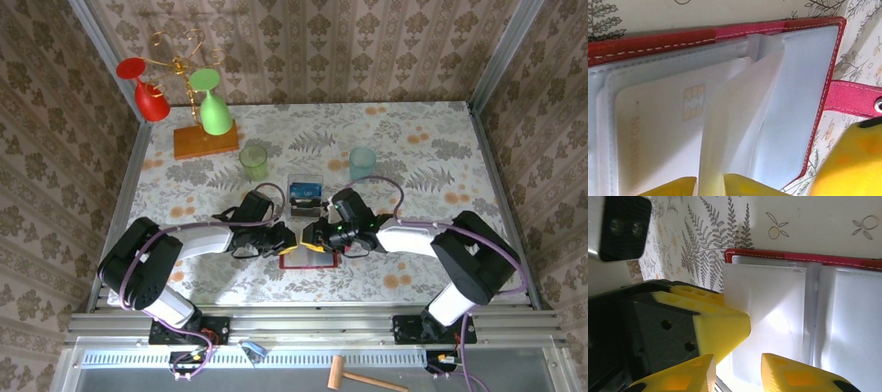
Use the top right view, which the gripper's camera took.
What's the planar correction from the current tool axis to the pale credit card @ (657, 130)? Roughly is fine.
2 cm left / 2 cm up.
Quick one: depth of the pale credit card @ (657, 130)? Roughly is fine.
9 cm.
